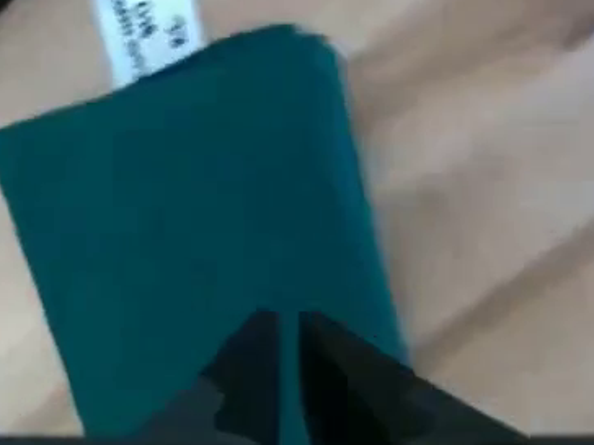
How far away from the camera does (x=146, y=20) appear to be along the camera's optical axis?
17.4 centimetres

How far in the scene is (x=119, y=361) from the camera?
0.17 m

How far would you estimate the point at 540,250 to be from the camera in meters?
0.17

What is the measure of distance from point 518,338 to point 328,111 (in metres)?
0.09

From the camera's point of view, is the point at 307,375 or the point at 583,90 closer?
the point at 307,375

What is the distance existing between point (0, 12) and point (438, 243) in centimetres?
16.8

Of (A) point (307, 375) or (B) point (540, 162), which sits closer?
(A) point (307, 375)

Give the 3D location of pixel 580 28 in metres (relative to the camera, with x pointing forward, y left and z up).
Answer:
(0.165, -0.082, 0.057)

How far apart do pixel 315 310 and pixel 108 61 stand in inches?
4.26

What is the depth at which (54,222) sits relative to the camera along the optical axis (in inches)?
6.86

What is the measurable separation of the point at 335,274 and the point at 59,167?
0.10 meters

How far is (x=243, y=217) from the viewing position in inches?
6.58

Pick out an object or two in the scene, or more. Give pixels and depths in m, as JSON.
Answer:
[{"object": "green napkin", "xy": [195, 225], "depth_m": 0.169}]

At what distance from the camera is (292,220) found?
0.17m

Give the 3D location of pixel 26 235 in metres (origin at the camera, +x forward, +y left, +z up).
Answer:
(0.176, 0.094, -0.004)

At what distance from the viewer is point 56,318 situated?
17.7 centimetres

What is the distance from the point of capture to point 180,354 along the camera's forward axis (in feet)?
0.57
